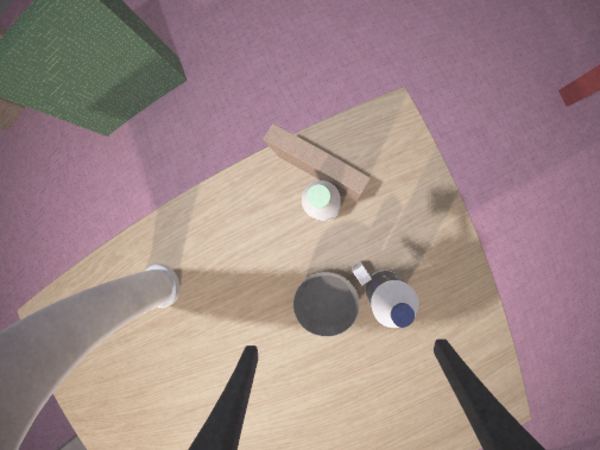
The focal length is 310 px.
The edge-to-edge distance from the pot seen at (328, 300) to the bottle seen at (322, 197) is 0.09 meters.
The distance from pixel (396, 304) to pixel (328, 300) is 0.20 meters.
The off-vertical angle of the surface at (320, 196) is 90°.
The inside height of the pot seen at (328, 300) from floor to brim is 0.04 meters.
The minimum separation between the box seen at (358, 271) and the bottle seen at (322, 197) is 0.09 meters.
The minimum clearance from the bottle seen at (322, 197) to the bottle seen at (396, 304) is 0.12 meters.
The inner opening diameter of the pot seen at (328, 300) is 0.11 meters.
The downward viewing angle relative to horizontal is 82°.
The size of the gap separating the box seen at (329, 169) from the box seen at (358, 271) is 0.11 meters.
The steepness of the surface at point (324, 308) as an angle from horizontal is 0°.
